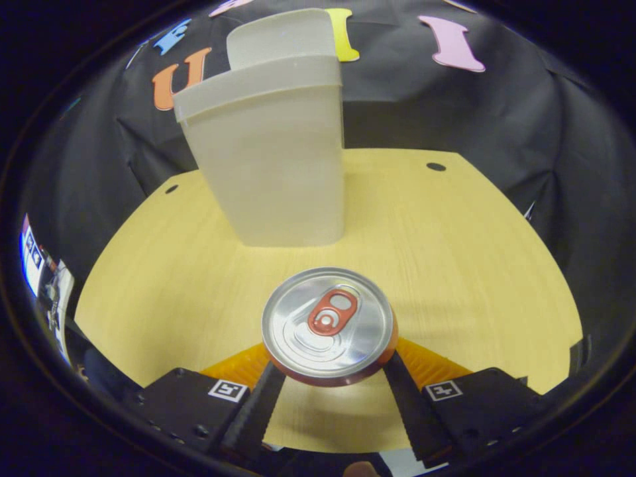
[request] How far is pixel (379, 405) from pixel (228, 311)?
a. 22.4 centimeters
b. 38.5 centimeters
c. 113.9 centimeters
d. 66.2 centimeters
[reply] a. 22.4 centimeters
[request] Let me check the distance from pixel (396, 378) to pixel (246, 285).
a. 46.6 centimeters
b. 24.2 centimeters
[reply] b. 24.2 centimeters
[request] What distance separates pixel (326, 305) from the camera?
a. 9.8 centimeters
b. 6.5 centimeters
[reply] a. 9.8 centimeters
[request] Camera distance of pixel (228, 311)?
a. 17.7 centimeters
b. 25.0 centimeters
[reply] b. 25.0 centimeters
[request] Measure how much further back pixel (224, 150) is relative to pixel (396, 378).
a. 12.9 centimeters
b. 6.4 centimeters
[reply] a. 12.9 centimeters
